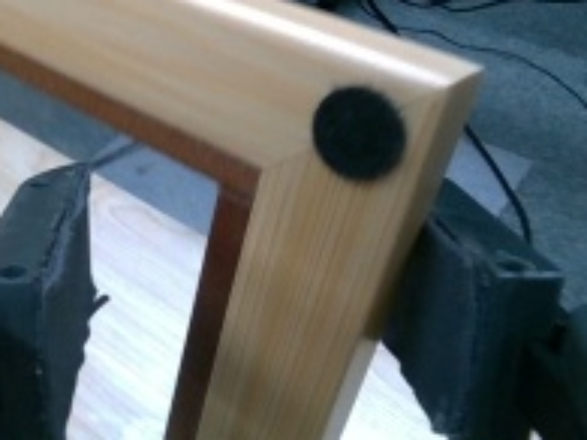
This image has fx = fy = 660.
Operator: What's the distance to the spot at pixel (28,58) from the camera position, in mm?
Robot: ~79 millimetres
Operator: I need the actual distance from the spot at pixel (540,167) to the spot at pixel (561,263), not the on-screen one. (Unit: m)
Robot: ~0.222 metres
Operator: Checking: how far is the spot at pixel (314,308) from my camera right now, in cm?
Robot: ~7.3 centimetres
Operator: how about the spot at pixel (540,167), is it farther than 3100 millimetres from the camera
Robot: no
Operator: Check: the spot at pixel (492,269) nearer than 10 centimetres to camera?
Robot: yes
